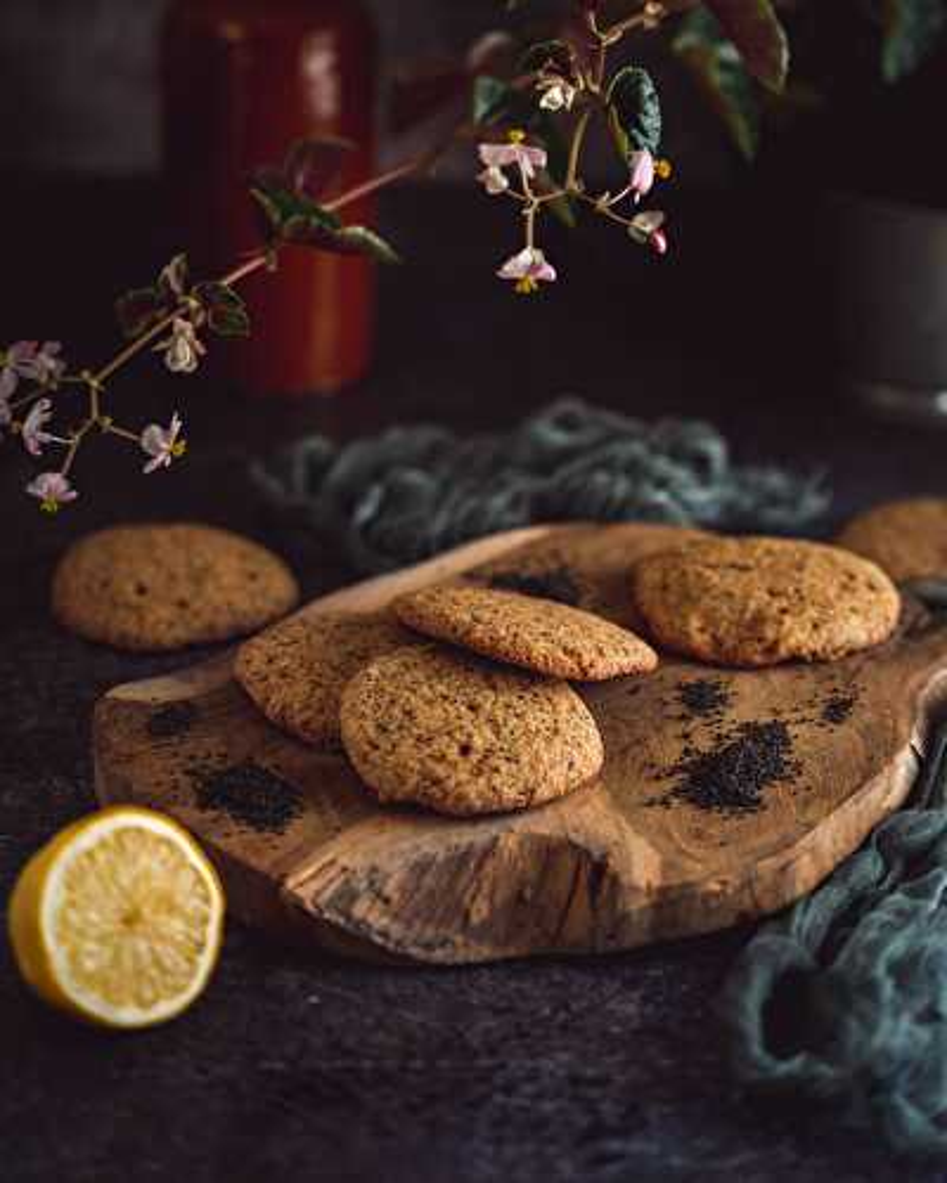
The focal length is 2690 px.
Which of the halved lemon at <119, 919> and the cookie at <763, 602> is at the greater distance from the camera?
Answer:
the cookie
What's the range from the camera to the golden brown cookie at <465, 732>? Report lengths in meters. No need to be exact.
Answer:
0.68 m
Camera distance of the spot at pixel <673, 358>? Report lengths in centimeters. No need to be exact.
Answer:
108 cm
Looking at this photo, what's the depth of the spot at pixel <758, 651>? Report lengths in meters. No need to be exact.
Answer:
0.75 m
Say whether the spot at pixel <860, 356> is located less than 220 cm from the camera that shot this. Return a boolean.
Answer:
true
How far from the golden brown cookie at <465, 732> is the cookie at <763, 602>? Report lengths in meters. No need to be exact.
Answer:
0.11 m
